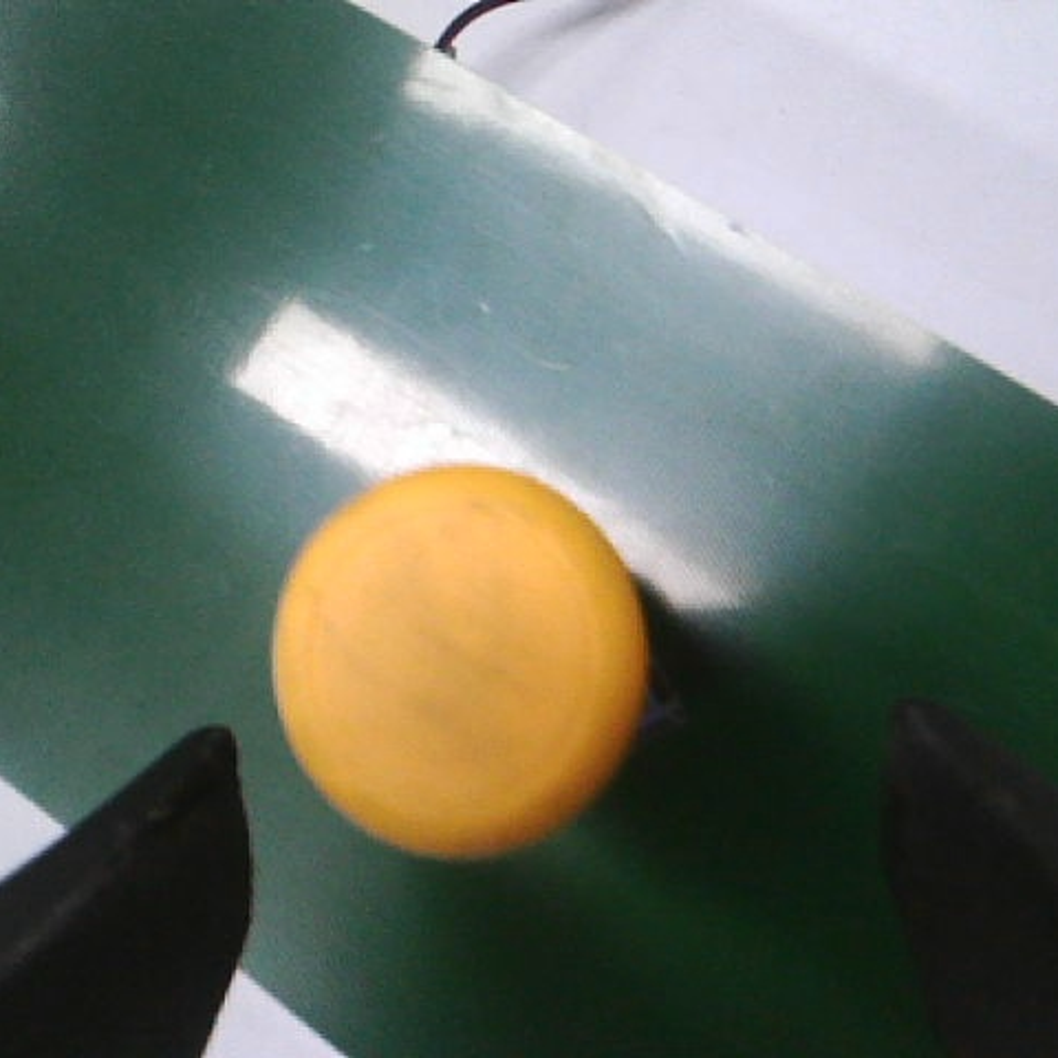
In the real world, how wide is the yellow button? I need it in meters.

0.038 metres

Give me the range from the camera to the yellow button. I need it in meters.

0.107 metres

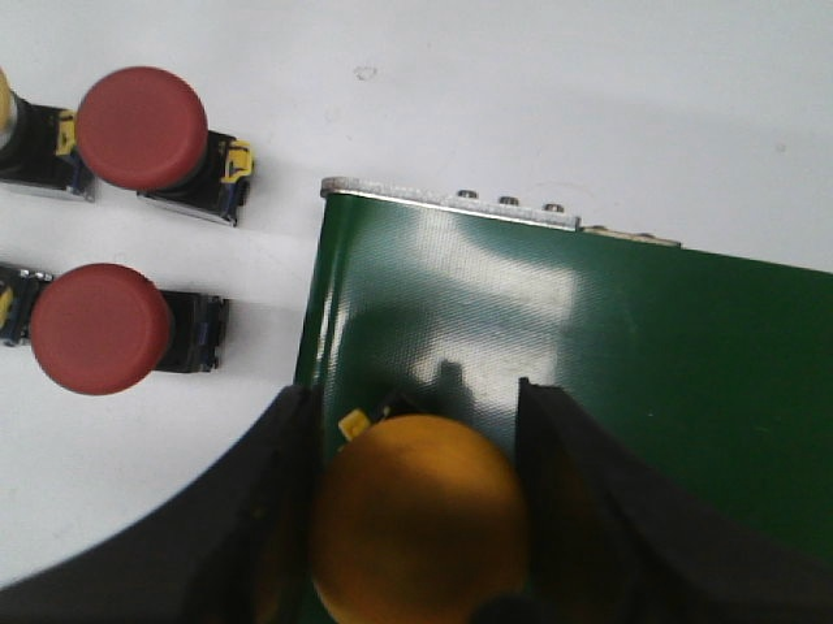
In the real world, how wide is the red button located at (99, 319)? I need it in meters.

0.038 metres

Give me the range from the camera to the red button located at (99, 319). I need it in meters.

0.182 metres

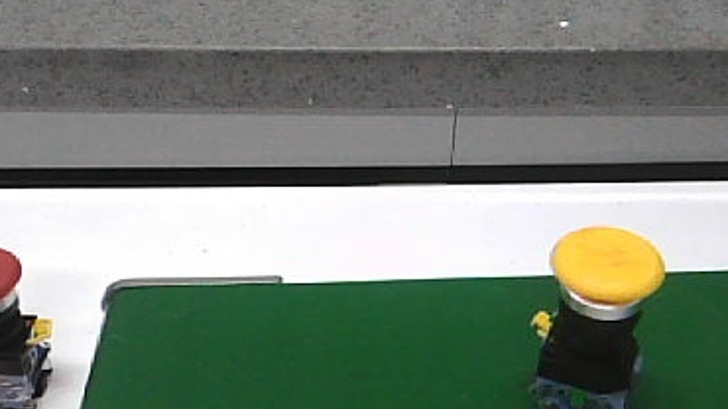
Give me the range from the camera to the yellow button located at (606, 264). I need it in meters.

0.336 metres

